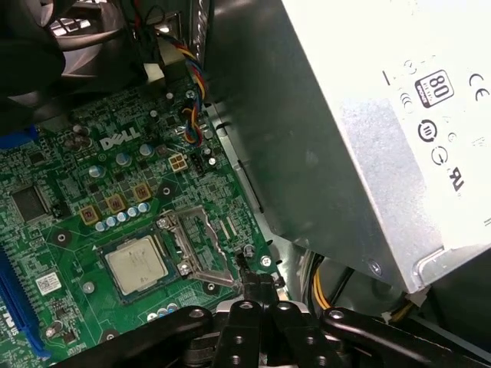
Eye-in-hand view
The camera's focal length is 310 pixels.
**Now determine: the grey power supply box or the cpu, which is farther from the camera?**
The cpu.

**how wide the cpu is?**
3.3 cm.

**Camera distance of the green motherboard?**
20.4 cm.

